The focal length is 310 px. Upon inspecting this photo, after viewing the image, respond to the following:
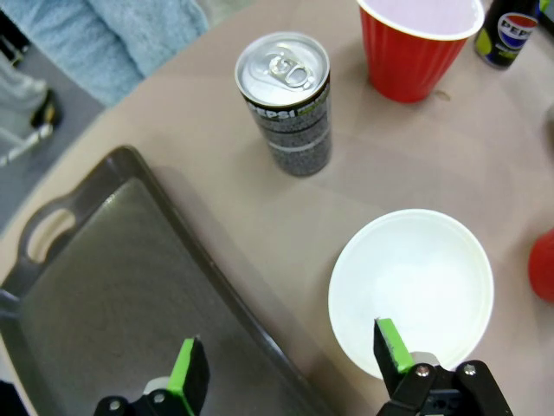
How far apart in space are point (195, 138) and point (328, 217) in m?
0.13

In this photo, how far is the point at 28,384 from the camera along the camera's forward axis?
231 millimetres

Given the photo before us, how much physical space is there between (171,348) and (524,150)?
38.2 cm

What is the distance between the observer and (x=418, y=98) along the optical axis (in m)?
0.25

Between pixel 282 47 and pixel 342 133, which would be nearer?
pixel 282 47

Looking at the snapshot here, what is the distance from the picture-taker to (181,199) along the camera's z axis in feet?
0.82

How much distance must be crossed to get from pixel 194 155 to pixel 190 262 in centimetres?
8.9

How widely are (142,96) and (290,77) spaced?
0.18m

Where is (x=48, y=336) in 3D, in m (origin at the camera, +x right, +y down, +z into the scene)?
(-0.222, 0.121, 0.241)

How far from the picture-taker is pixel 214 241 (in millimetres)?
238

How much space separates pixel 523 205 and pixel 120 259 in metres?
0.37

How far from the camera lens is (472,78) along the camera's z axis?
26.5 cm

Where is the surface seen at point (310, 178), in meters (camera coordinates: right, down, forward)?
(0.032, -0.029, 0.245)

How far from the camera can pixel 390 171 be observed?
0.25 metres

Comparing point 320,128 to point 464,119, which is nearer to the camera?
point 320,128

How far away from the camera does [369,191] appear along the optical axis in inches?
9.53

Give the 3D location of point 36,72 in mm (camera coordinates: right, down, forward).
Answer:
(-1412, -859, 1380)

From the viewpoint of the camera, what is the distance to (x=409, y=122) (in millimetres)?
256

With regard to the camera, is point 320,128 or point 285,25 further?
point 285,25

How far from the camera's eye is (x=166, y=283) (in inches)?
9.54

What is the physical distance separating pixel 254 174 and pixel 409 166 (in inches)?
5.12
